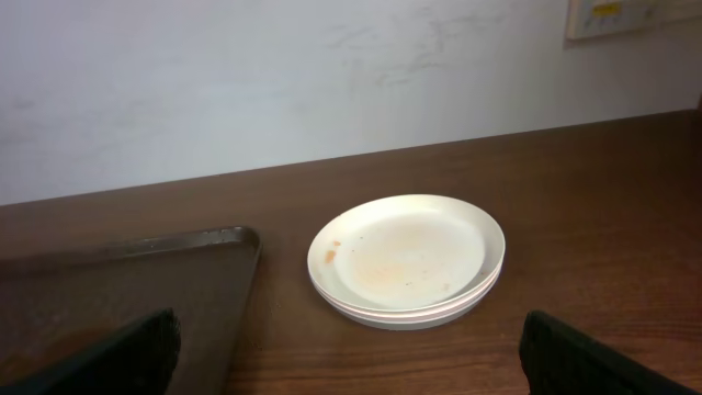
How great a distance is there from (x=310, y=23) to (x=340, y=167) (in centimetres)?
22.3

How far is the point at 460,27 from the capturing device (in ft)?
1.724

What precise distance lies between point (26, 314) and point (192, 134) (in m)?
0.342

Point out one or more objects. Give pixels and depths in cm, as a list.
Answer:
- wall (275, 88): 57.5 cm

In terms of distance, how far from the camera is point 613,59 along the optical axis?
545 millimetres

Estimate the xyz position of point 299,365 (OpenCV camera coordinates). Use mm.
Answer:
(-38, 135, 282)

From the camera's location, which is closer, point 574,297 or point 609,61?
point 574,297

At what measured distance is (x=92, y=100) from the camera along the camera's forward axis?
23.30 inches

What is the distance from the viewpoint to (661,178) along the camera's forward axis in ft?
1.402

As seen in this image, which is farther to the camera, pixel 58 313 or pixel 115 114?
pixel 115 114

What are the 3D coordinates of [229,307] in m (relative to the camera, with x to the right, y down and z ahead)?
(-0.116, 0.110, 0.349)

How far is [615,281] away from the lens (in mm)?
305

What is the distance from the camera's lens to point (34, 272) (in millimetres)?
457

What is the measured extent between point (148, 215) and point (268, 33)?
1.104 feet

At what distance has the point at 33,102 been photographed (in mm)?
595

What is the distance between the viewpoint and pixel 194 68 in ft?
1.845

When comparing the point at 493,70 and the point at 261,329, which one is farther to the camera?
the point at 493,70

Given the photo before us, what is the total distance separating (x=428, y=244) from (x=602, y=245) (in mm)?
169
